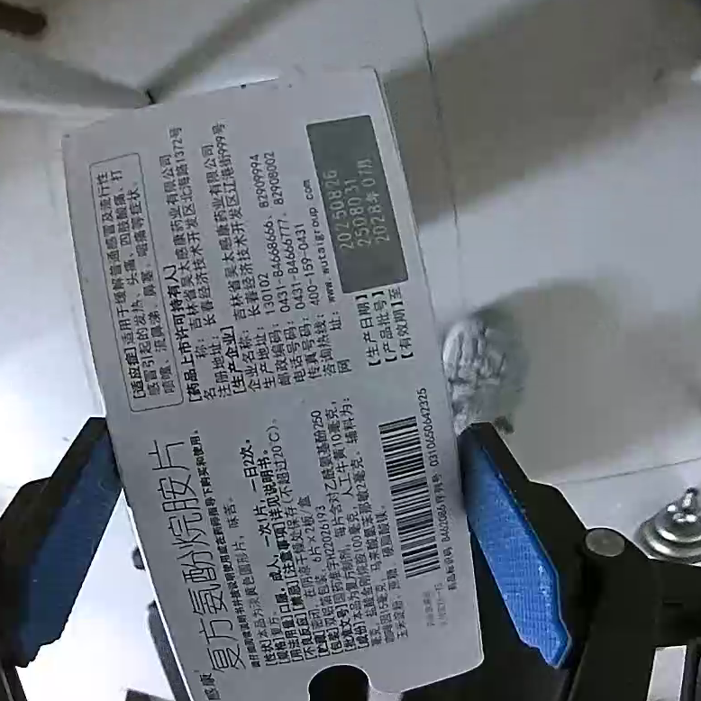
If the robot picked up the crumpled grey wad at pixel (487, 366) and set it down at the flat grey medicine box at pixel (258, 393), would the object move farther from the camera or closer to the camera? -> closer
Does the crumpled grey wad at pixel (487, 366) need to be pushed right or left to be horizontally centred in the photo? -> left
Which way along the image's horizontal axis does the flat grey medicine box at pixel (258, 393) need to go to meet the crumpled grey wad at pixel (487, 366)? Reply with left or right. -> right
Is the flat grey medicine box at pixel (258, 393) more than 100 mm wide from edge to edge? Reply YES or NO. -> NO
